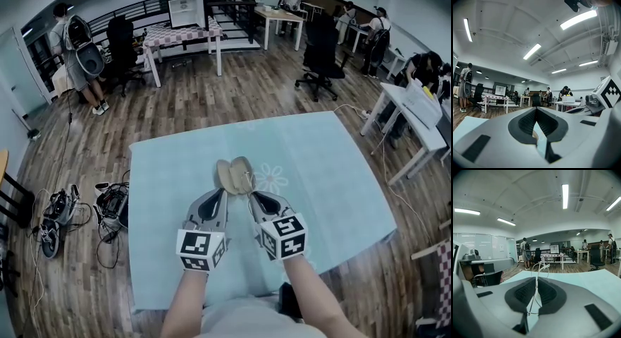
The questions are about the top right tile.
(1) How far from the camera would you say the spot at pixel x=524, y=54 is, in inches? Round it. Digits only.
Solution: 119
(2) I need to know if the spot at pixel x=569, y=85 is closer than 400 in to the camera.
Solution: Yes.
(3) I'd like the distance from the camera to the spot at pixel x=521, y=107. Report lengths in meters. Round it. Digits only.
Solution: 3.03
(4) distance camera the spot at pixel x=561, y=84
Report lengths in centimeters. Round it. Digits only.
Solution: 456
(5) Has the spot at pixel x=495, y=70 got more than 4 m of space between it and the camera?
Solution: No.
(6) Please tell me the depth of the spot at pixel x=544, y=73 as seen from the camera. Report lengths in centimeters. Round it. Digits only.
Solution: 512
